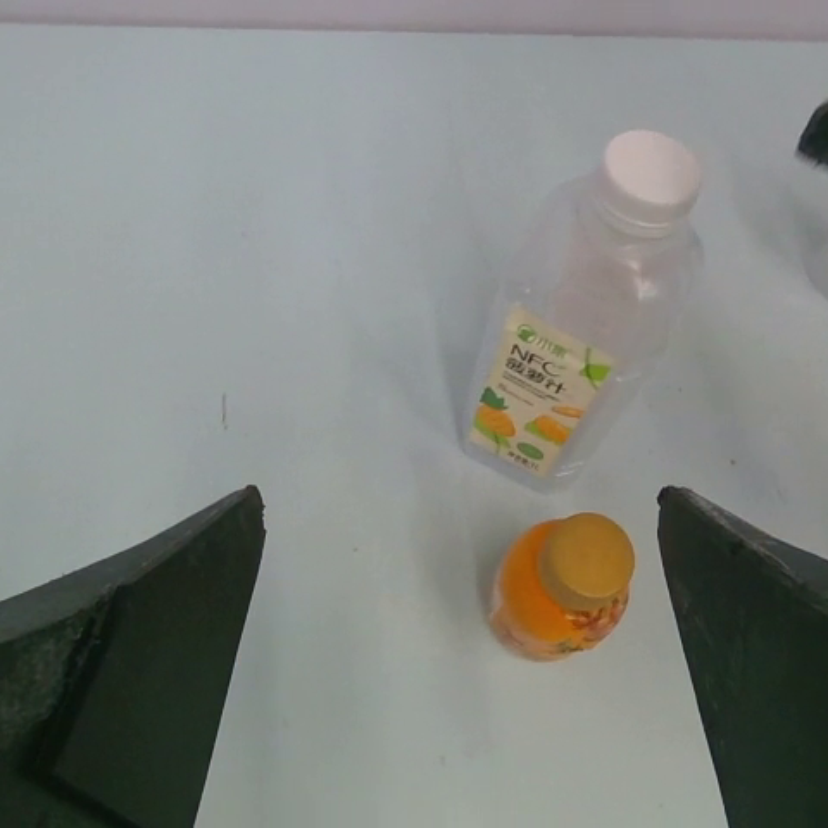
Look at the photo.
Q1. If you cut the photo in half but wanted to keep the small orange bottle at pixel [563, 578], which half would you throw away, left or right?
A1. Left.

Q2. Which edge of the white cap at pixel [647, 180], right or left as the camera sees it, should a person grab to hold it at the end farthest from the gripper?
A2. Right.

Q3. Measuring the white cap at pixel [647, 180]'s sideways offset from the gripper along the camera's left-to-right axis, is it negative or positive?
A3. Positive.

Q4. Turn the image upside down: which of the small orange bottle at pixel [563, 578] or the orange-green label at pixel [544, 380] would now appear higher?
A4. The small orange bottle.

